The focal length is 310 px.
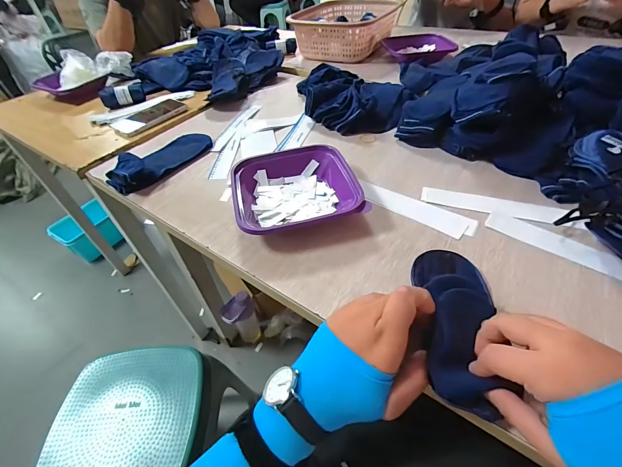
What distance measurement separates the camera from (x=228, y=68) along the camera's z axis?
0.84m

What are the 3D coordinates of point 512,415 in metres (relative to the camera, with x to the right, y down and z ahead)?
(0.159, 0.143, 0.249)

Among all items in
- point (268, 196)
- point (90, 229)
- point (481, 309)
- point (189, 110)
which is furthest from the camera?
point (90, 229)

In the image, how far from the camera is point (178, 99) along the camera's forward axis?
0.78m

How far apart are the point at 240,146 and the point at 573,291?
566 millimetres

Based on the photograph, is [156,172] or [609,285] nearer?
[609,285]

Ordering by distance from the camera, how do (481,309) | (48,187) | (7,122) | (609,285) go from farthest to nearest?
(48,187)
(7,122)
(609,285)
(481,309)

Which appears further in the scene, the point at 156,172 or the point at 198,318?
the point at 198,318

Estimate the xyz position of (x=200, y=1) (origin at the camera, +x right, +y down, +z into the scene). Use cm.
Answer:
(-44.6, -93.5, 121.7)

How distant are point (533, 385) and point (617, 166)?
0.37 meters

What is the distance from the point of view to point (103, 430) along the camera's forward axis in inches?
22.53

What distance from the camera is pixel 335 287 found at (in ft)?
1.24

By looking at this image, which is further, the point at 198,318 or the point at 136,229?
the point at 198,318

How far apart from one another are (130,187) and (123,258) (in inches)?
41.91

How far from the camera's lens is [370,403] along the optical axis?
0.27m

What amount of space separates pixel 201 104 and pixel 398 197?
56.3cm

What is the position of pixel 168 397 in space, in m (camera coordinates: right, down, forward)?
(-0.278, 0.317, 0.605)

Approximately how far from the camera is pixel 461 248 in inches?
16.03

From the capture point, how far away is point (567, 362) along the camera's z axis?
212 millimetres

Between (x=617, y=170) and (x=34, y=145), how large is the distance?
1.04 metres

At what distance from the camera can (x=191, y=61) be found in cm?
88.5

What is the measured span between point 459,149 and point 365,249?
27.2 cm

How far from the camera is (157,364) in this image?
63.3cm
